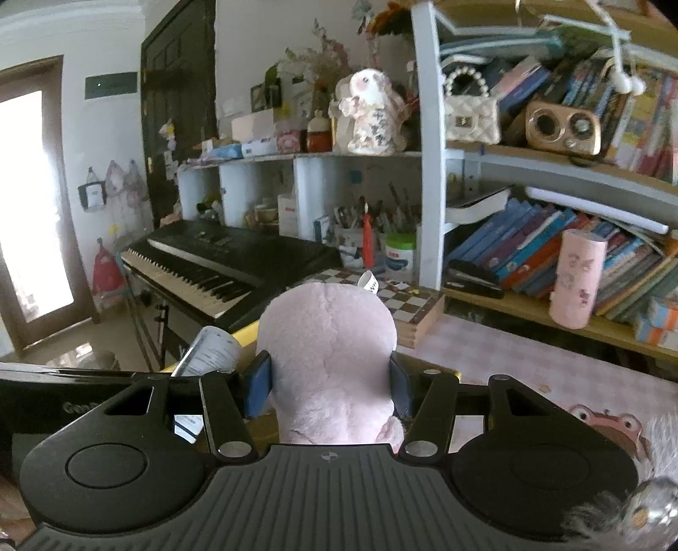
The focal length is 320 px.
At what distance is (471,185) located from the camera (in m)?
0.725

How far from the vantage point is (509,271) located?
56.4 cm

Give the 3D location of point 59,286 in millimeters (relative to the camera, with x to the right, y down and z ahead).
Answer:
(-2130, 33, 1837)

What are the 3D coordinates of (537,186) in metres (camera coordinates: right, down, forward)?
(0.461, -0.212, 0.564)

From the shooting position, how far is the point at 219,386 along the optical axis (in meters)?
0.085

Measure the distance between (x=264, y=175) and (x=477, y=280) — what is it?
91.4 centimetres

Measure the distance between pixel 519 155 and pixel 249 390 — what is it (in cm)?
54.3

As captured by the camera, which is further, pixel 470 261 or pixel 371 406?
pixel 470 261

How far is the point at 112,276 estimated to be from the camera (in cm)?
206.1

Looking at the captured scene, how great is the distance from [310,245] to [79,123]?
7.290 feet

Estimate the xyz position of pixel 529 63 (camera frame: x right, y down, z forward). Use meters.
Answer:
(0.358, -0.390, 0.374)

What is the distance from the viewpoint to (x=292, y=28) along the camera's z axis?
87.9cm

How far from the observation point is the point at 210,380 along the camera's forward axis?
9.0 cm

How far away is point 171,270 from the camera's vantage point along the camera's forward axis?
85.8cm

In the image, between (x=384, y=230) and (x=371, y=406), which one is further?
(x=384, y=230)

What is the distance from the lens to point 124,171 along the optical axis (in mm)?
1966

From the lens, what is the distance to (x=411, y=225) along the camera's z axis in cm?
79.5

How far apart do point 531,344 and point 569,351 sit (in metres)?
0.082

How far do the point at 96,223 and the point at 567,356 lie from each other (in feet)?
8.829

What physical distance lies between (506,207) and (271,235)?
2.100 feet

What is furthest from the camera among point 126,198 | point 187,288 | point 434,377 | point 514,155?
point 126,198

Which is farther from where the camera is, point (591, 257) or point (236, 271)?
point (236, 271)

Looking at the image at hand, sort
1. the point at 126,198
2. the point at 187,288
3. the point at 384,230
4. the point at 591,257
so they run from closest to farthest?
the point at 591,257
the point at 187,288
the point at 384,230
the point at 126,198
